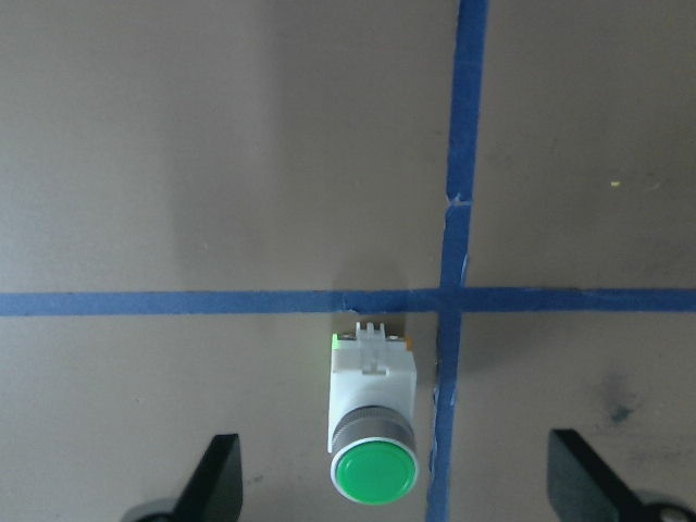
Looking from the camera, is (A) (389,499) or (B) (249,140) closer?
(A) (389,499)

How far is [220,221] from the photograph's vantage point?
0.19m

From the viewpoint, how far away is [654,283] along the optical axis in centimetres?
19.9

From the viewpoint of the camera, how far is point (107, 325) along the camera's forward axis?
20.2 centimetres

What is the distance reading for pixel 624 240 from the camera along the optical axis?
0.630 feet

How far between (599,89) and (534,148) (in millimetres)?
28

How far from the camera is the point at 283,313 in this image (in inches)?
7.92

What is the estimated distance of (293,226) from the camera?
188 mm

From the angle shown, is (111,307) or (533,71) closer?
(533,71)

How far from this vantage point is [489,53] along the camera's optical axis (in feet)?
0.55

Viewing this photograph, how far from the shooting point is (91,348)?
0.675ft

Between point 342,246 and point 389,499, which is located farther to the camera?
point 342,246

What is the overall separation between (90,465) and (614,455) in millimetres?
239

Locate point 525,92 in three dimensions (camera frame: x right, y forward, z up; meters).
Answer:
(0.059, 0.173, 0.057)

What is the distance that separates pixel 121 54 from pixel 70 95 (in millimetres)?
23

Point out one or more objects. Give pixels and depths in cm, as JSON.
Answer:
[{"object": "button", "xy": [372, 419], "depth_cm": 15.9}]

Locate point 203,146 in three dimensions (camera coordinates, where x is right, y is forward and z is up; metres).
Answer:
(-0.053, 0.177, 0.039)

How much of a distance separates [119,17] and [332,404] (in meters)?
0.15
